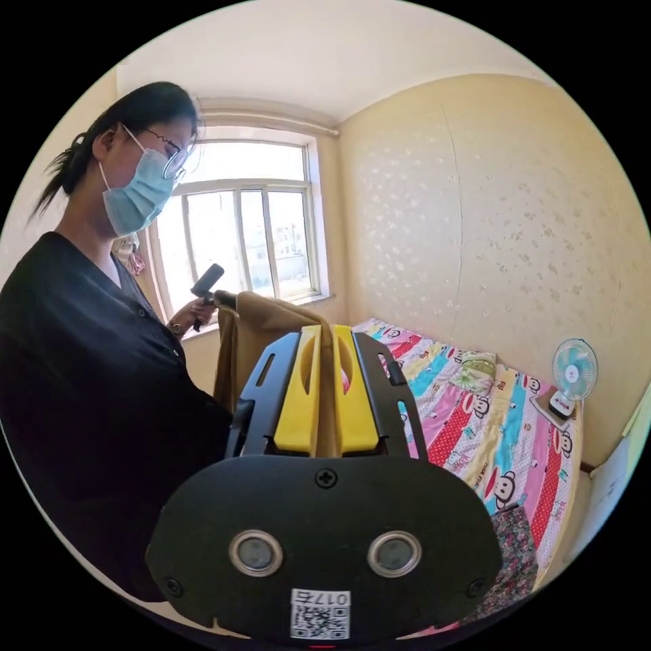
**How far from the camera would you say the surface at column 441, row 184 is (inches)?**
approximately 39.9 in

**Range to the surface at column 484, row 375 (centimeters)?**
approximately 95.8 cm

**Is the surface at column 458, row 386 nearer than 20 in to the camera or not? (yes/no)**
no

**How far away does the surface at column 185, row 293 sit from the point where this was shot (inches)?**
approximately 58.0 in

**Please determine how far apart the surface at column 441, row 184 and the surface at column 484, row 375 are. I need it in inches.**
approximately 54.9 in

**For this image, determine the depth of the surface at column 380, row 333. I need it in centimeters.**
approximately 174.0 cm

